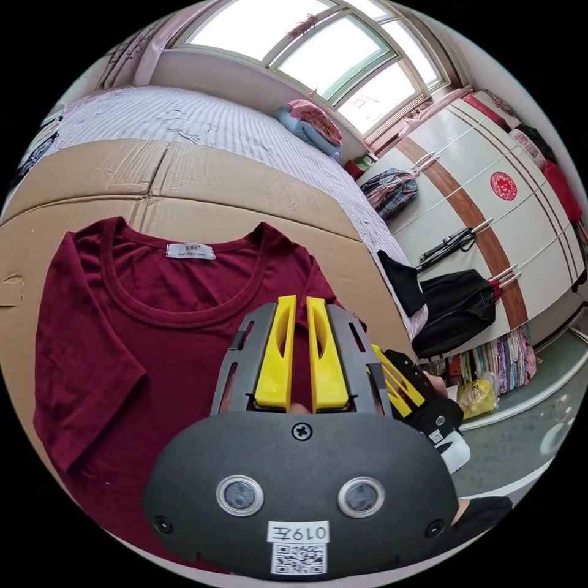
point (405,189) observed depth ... 182.6 centimeters.
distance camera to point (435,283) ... 171.9 centimeters.
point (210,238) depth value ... 30.2 centimeters.
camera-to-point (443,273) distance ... 175.1 centimeters.
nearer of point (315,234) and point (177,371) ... Point (177,371).
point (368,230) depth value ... 104.3 centimeters.
